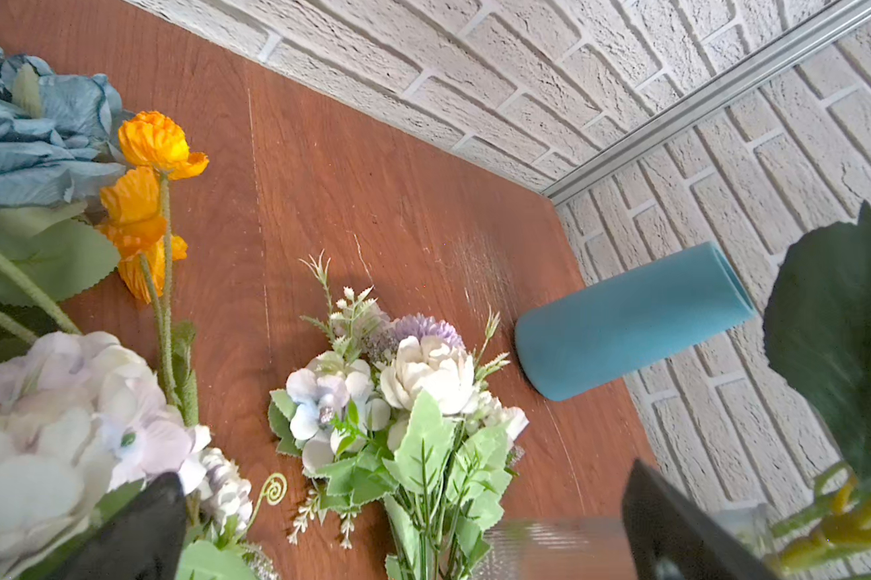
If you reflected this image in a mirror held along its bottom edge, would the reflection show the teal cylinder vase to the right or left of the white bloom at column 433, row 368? right
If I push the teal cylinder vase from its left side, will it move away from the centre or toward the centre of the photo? away from the centre
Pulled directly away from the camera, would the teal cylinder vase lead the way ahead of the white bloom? yes
